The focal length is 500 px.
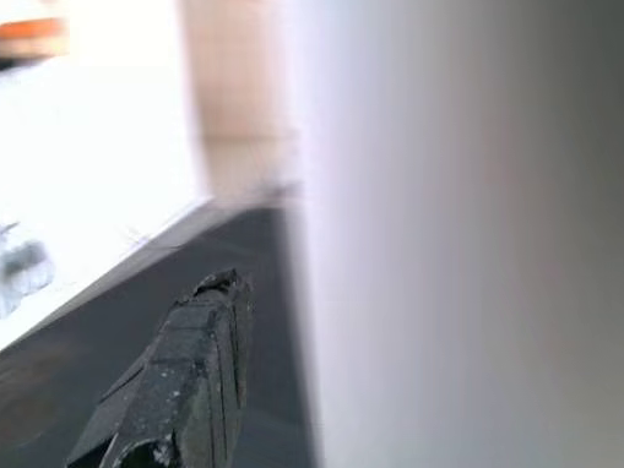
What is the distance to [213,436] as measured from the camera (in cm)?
7.3

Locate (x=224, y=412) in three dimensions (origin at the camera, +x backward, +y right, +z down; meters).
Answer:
(-0.078, -0.014, 0.028)

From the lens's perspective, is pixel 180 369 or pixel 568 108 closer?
pixel 568 108

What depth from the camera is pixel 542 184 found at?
0.126ft

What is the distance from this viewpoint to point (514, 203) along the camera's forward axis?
0.040 m

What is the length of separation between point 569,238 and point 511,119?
1.1cm

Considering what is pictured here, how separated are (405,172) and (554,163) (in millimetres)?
12

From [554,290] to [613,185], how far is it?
0.033 feet

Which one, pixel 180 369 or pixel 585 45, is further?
pixel 180 369

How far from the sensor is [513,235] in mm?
41

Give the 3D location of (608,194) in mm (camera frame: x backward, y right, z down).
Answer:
(-38, 23, -3)

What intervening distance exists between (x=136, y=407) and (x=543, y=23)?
63 millimetres

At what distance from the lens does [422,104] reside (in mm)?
39

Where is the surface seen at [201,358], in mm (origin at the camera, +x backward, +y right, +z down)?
(-73, -16, 18)

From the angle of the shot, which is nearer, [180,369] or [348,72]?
[348,72]

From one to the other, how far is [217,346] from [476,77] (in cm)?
5.7

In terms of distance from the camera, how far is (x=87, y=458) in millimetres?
63

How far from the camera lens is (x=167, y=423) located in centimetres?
6.3

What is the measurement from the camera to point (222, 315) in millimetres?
84

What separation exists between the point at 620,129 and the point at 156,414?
0.197ft

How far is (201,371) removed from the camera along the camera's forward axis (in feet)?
0.235
